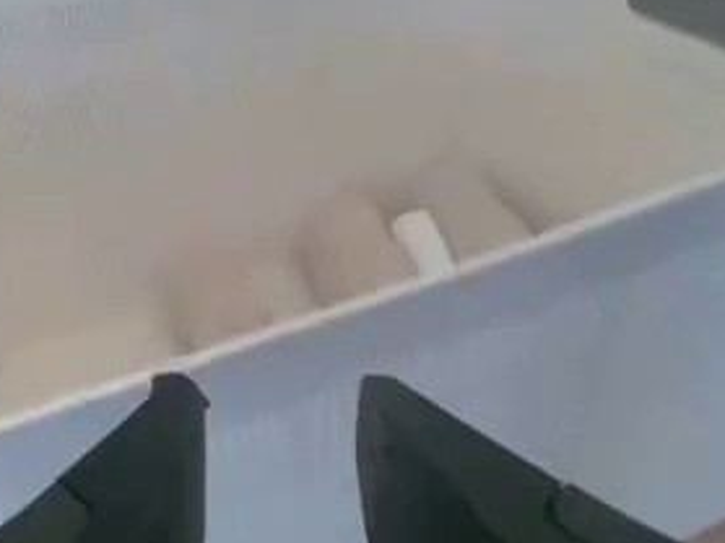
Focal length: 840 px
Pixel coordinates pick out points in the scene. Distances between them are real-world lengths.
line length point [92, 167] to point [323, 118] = 13.7 cm
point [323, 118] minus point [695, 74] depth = 8.3 cm
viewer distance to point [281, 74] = 46.4 cm
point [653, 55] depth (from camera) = 42.4 cm
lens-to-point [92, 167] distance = 43.2 cm
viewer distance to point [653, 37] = 42.1 cm
